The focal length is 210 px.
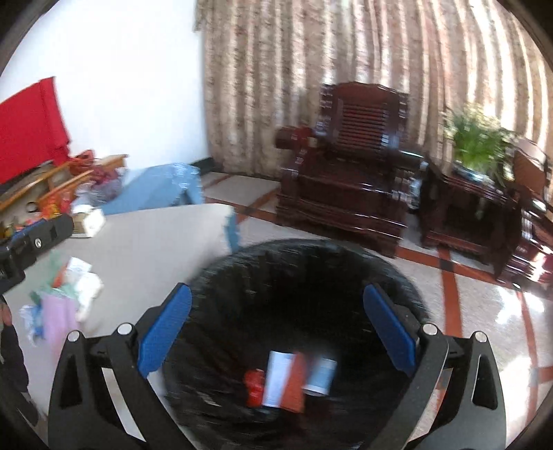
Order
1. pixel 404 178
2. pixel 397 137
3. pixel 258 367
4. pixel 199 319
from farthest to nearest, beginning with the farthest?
pixel 397 137, pixel 404 178, pixel 258 367, pixel 199 319

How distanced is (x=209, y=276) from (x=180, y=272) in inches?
3.04

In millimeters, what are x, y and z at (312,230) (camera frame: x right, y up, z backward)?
(215, -20, -1304)

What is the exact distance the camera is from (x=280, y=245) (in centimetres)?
33.7

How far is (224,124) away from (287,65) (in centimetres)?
94.0

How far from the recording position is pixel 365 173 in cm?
123.3

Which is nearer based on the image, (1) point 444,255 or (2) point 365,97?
(1) point 444,255

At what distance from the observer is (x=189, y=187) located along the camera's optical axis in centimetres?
105.0

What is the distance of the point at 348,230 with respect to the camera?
1.125 m

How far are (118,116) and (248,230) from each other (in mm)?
1653

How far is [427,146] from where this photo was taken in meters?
1.306

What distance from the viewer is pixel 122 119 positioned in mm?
1393

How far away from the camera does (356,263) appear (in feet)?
1.001

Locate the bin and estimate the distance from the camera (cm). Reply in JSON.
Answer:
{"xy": [293, 312], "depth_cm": 37.1}

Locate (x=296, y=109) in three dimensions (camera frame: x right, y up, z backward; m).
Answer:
(0.170, 1.058, -1.705)

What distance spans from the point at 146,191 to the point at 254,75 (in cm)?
174.7

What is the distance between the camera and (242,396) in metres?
0.274

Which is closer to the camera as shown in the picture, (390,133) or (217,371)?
(217,371)
